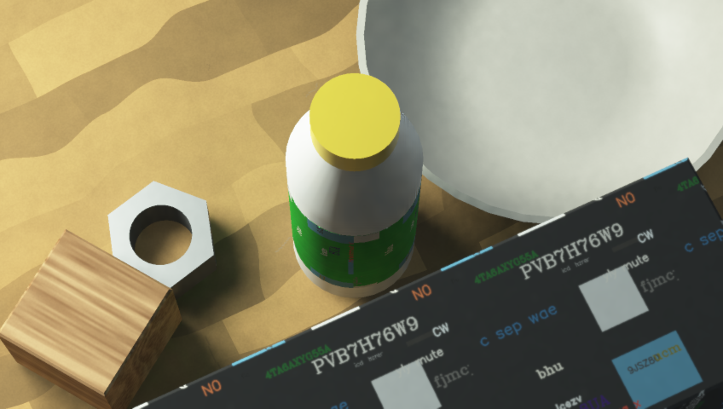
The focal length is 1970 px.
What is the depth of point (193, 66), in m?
0.804
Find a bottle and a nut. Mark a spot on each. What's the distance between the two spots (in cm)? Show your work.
Bottle: pixel (354, 187), depth ~ 66.5 cm
Nut: pixel (165, 209), depth ~ 77.0 cm
Difference across the image ~ 7.4 cm
Depth difference = 77.0 - 66.5 = 10.5 cm
Distance = sqrt(difference across the image**2 + depth difference**2) = sqrt(7.4**2 + 10.5**2) = 12.8 cm
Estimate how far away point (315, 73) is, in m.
0.804
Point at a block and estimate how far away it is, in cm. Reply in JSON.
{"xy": [91, 324], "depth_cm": 72.3}
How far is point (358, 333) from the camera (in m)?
0.474
